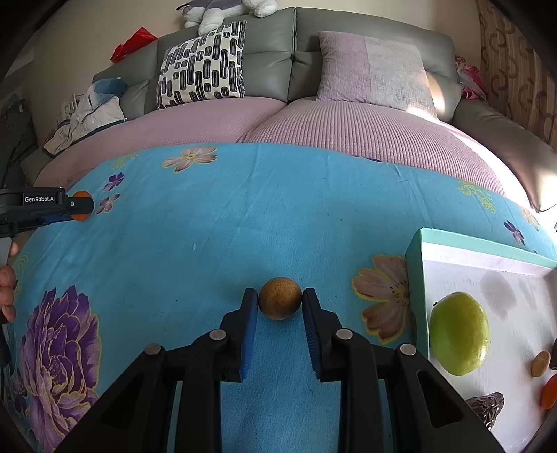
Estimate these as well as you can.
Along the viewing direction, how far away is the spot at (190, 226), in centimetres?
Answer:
Approximately 18.5 centimetres.
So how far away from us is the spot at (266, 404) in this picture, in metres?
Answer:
Approximately 0.089 metres.
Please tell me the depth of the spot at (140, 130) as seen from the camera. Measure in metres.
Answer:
Approximately 0.488 metres.
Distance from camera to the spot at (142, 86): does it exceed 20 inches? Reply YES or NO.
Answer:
YES.
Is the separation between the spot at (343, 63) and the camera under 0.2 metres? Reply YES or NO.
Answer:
NO.
